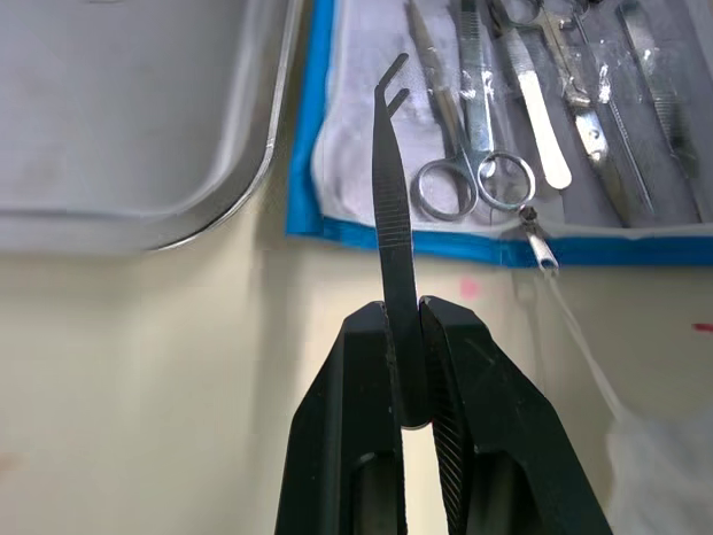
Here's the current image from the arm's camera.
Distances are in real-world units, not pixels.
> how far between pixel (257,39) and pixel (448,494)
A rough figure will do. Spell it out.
twenty-one centimetres
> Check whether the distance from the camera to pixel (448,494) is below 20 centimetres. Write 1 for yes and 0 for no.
1
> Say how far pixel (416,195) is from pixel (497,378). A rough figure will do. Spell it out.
eleven centimetres
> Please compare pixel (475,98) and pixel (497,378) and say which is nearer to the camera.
pixel (497,378)
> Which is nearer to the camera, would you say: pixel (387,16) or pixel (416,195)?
pixel (416,195)
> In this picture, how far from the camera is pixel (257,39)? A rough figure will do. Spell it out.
twenty-one centimetres
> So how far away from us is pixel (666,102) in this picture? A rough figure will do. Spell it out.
nineteen centimetres
